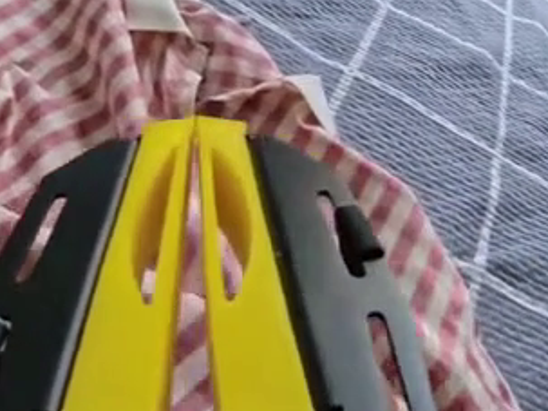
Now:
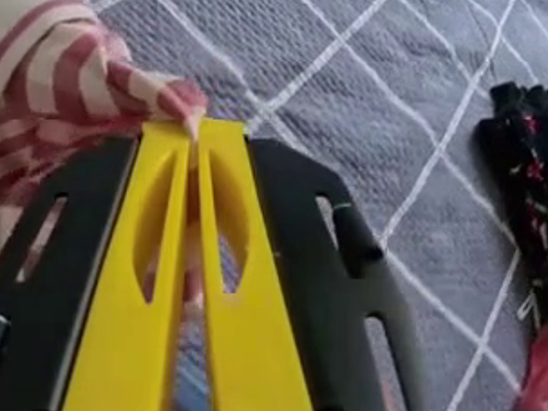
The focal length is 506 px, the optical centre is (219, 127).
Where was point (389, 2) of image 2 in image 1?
[512, 91]
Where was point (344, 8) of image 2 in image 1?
[483, 117]
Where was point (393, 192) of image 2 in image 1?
out of view
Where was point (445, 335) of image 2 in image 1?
out of view
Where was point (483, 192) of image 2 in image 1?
out of view
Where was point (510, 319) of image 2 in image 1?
out of view
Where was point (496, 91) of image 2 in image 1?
out of view
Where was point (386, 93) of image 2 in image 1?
out of view
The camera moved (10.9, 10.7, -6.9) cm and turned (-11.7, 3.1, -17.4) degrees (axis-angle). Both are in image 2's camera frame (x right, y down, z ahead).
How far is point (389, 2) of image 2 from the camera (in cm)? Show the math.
Match in image 1: (512, 91)
Lens distortion: too large to triangulate
Depth by eye ≈ 60.3 cm
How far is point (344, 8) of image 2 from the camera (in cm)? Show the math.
Match in image 1: (483, 117)
Lens distortion: too large to triangulate
Depth by eye ≈ 56.3 cm
